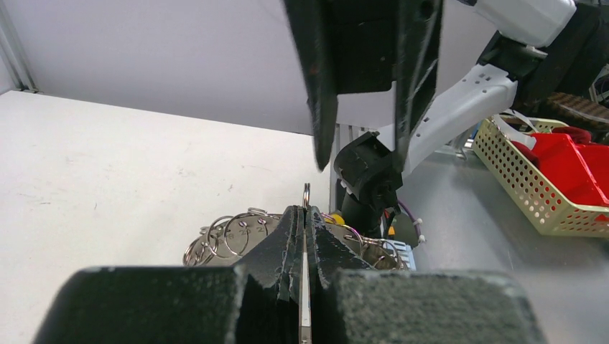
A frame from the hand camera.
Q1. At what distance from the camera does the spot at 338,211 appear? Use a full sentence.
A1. The spot at 338,211 appears at a camera distance of 50.2 centimetres.

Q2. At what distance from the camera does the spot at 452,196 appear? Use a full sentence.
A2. The spot at 452,196 appears at a camera distance of 59.0 centimetres.

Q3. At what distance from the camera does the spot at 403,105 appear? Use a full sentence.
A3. The spot at 403,105 appears at a camera distance of 16.5 centimetres.

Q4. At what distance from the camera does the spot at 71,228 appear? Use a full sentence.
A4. The spot at 71,228 appears at a camera distance of 41.6 centimetres.

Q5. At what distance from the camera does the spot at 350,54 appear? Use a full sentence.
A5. The spot at 350,54 appears at a camera distance of 20.6 centimetres.

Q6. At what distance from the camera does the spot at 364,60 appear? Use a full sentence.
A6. The spot at 364,60 appears at a camera distance of 20.7 centimetres.

